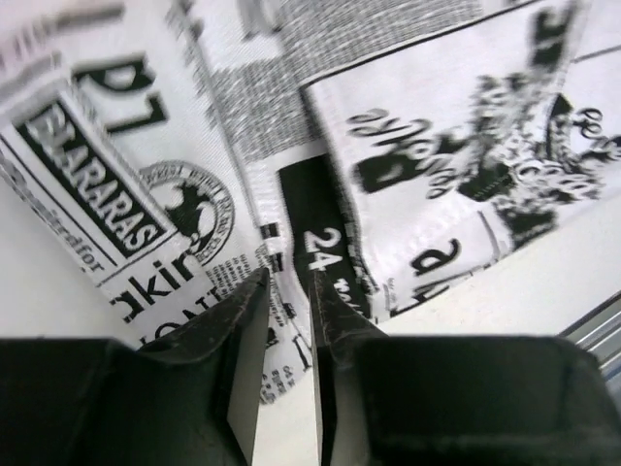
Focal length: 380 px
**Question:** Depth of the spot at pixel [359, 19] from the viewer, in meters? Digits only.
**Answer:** 0.16

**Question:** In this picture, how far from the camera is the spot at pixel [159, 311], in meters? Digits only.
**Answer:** 0.17

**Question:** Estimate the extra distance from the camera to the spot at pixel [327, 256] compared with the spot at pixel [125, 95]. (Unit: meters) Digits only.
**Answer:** 0.05

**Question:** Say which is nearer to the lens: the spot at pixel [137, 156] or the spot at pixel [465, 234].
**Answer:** spot at pixel [137, 156]

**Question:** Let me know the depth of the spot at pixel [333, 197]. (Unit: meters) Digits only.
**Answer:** 0.19

